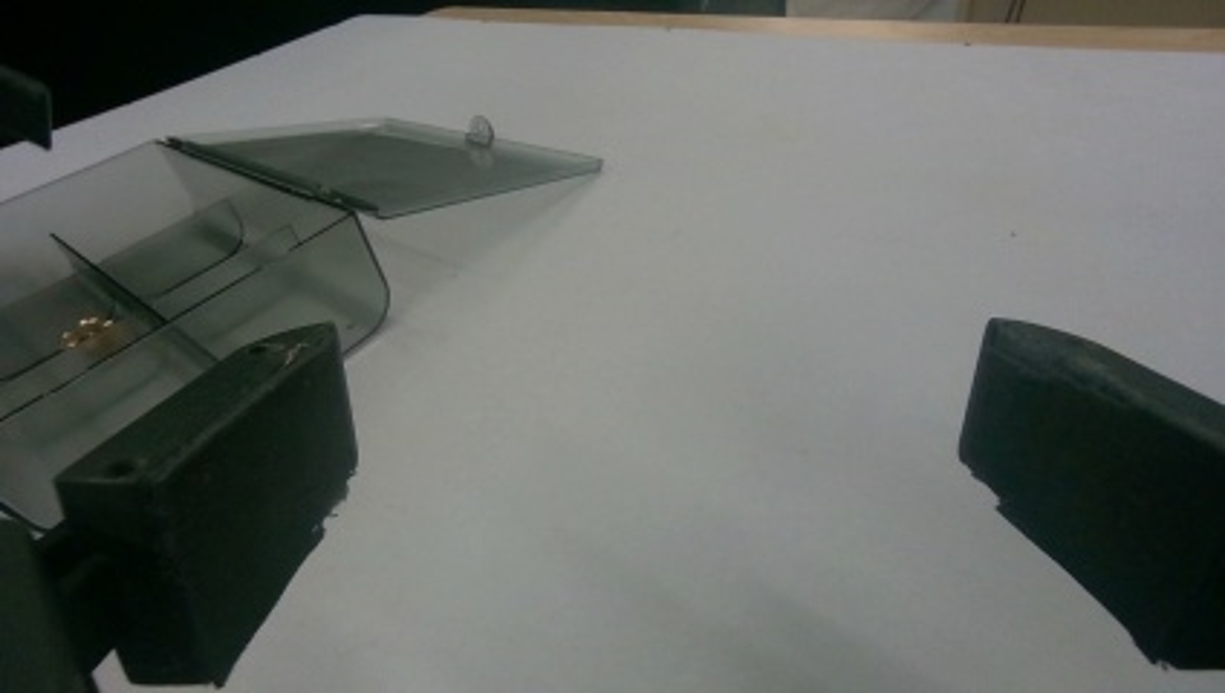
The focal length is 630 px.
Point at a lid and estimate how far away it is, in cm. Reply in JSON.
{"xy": [385, 166], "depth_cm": 34.0}
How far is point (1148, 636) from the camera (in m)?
0.064
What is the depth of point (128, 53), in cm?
69.8
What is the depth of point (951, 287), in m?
0.202
